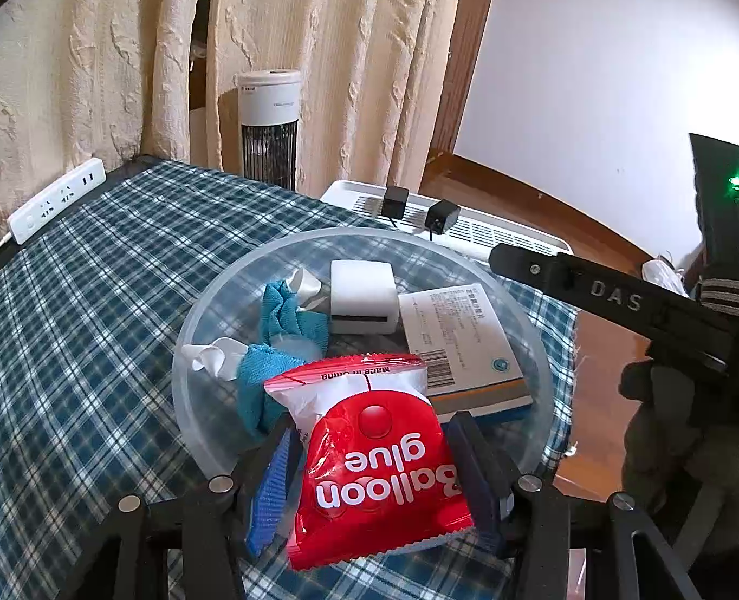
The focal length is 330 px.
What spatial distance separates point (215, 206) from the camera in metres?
0.335

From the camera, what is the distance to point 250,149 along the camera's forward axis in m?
0.573

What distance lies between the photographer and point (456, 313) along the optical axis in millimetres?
215

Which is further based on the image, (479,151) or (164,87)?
(479,151)

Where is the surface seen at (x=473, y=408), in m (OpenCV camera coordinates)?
(0.056, 0.058, 0.166)

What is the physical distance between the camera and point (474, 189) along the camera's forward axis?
7.757 ft

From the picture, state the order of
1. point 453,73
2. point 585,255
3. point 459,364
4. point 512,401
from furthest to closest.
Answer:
point 585,255
point 453,73
point 459,364
point 512,401

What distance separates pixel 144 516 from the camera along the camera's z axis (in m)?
0.053

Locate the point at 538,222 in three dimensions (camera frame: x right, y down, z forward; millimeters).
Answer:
(1216, -588, 2164)

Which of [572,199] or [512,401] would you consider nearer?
[512,401]

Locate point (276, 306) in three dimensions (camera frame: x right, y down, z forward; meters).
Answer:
(-0.054, 0.003, 0.190)

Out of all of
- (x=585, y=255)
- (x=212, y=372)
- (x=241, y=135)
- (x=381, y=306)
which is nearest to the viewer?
(x=212, y=372)

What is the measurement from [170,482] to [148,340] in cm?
10.8

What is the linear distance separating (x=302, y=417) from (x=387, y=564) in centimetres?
9.6

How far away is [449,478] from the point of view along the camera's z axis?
0.303 ft

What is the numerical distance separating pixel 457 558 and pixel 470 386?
96 millimetres

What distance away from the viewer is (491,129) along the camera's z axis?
2.115 meters

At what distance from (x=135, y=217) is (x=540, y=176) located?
2.512 m

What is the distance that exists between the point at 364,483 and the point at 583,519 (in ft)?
0.209

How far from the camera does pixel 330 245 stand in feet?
0.836

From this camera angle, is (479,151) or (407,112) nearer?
(407,112)

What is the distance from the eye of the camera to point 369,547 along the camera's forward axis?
78mm

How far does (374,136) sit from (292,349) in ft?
3.214
